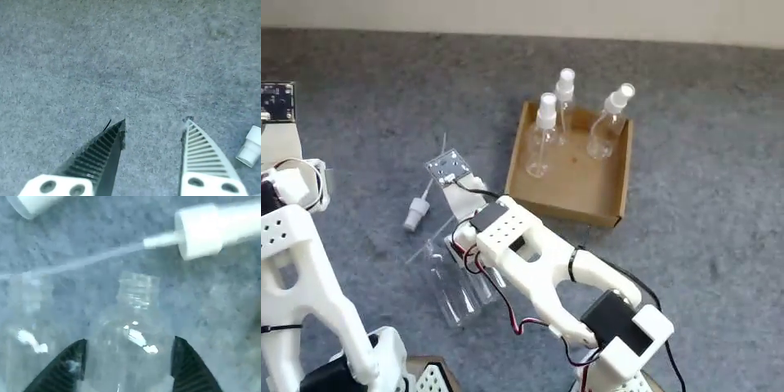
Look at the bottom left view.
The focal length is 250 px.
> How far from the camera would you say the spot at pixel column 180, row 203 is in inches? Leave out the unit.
4.9
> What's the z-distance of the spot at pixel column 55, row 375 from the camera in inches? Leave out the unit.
3.7
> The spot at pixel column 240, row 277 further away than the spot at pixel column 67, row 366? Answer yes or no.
yes
